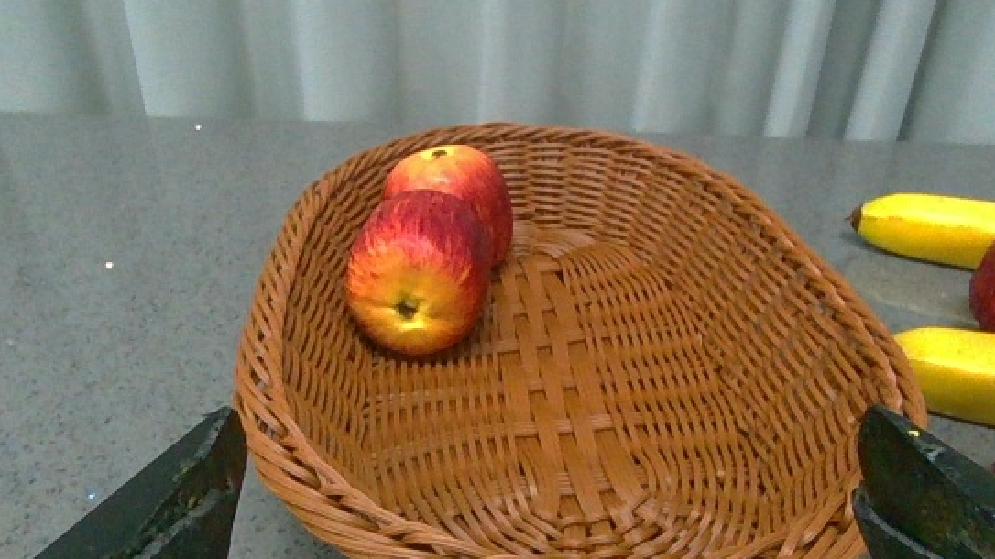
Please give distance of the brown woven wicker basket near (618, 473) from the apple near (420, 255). 11.7 centimetres
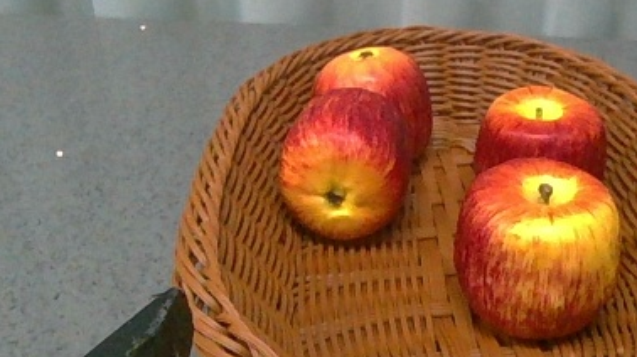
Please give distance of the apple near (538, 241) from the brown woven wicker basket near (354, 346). 8.7 centimetres
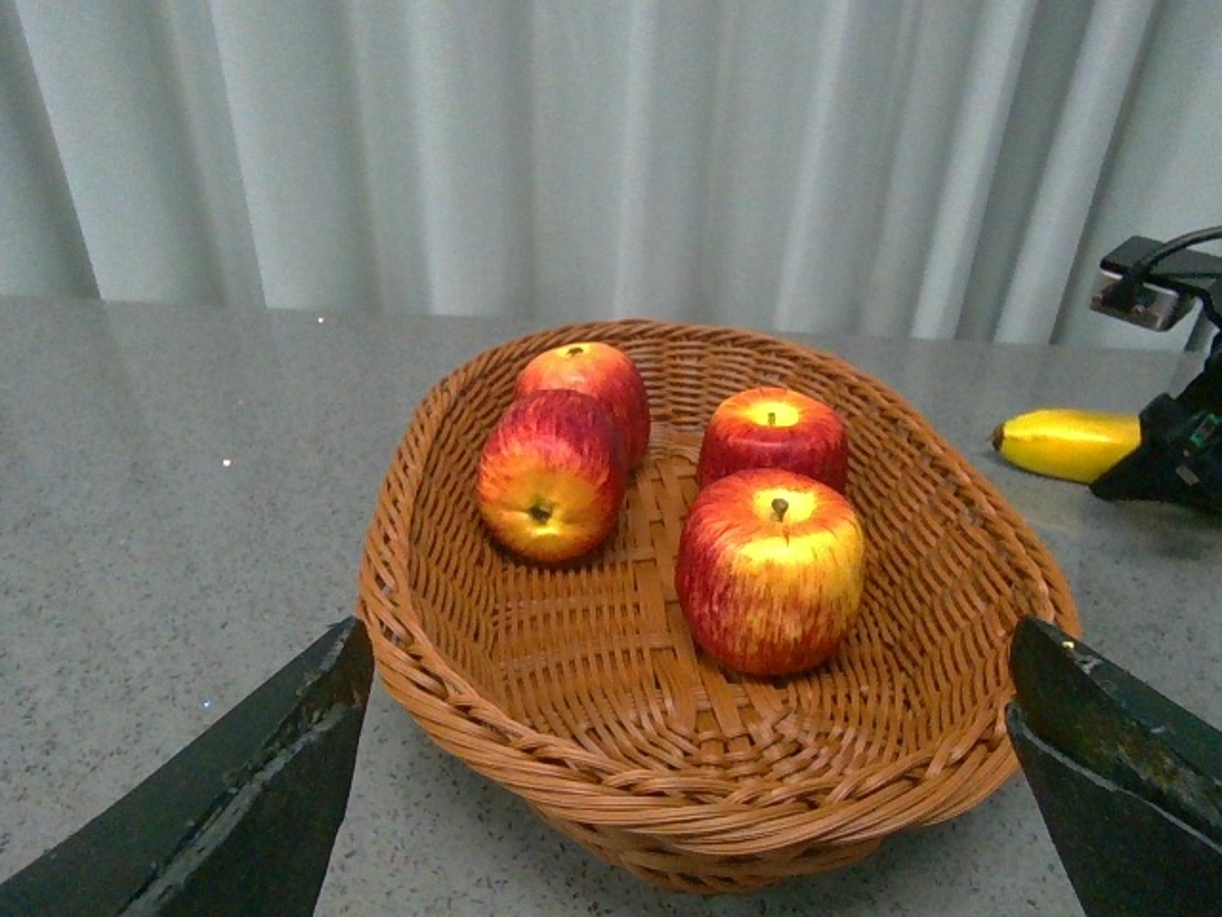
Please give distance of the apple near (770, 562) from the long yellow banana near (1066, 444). 29.4 centimetres
